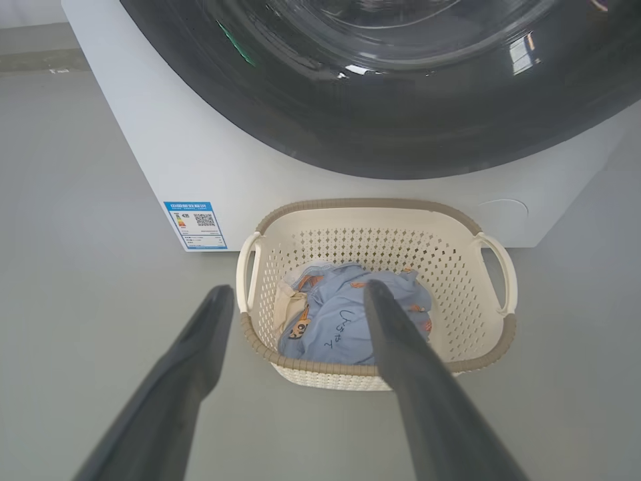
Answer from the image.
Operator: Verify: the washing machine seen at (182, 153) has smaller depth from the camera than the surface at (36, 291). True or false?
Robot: true
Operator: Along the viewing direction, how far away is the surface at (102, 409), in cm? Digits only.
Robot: 41.1
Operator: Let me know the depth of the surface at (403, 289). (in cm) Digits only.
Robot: 42.8
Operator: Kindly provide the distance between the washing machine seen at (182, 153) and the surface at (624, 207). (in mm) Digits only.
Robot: 797
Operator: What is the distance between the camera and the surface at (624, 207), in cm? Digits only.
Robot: 64.2
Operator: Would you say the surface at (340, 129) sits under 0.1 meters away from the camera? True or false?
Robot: false
